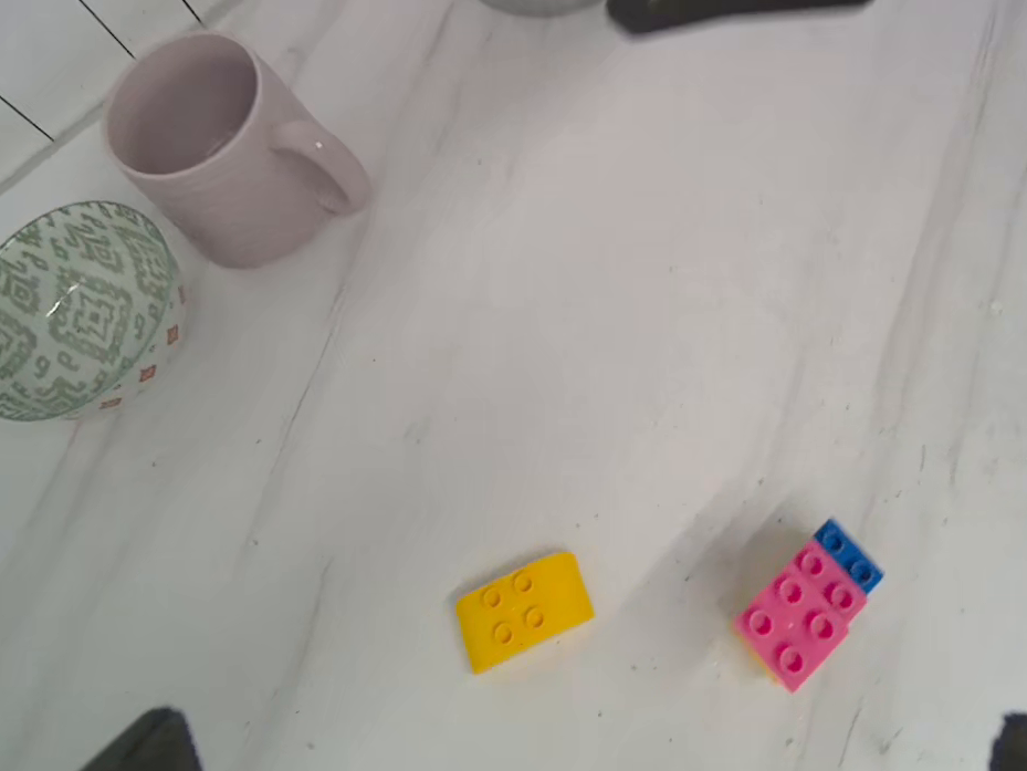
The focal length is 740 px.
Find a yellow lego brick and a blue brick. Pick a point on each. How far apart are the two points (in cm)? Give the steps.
Yellow lego brick: pixel (514, 612), depth ≈ 34.8 cm
Blue brick: pixel (831, 533), depth ≈ 32.1 cm
Gap across the image ≈ 14.5 cm
Depth gap = 34.8 − 32.1 = 2.7 cm
Straight-line distance = √(gap across the image² + depth gap²) = √(14.5² + 2.7²) = 14.7 cm
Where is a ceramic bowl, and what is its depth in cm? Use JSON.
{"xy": [65, 335], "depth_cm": 42.4}
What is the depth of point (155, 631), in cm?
37.8
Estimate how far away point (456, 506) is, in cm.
38.5
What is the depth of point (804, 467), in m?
0.37
